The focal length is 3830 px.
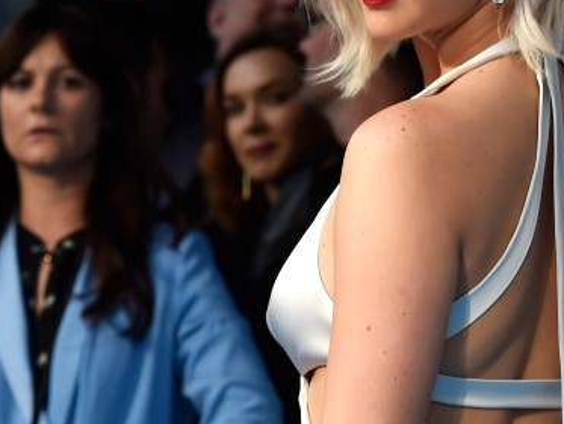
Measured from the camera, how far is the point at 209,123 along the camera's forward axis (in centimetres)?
930

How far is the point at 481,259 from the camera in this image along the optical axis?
3837 millimetres

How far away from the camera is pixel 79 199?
726cm

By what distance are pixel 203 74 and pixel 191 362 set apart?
167 inches

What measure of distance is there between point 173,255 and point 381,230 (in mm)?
3342

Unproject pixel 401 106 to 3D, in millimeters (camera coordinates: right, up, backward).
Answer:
(120, 105, -3847)

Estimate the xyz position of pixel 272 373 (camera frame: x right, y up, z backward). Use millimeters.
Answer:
(-19, -334, -7961)

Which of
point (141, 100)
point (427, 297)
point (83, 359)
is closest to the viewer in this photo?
point (427, 297)

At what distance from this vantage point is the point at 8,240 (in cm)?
712

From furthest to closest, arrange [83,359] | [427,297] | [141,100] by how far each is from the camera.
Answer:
1. [141,100]
2. [83,359]
3. [427,297]

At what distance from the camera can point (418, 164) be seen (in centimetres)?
375

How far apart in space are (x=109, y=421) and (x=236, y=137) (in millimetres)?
2418

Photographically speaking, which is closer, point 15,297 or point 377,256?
point 377,256

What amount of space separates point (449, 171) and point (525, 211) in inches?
4.7

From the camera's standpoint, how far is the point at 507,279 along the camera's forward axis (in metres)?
3.85

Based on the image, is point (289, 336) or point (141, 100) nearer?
point (289, 336)

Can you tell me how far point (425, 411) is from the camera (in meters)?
3.81

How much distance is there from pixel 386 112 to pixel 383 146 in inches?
2.5

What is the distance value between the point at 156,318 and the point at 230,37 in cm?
346

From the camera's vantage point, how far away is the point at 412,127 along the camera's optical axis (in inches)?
149

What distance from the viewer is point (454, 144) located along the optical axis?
12.5 feet

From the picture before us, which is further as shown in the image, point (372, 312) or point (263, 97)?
point (263, 97)

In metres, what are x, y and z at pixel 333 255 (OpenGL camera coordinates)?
(0.05, -0.04, -3.98)
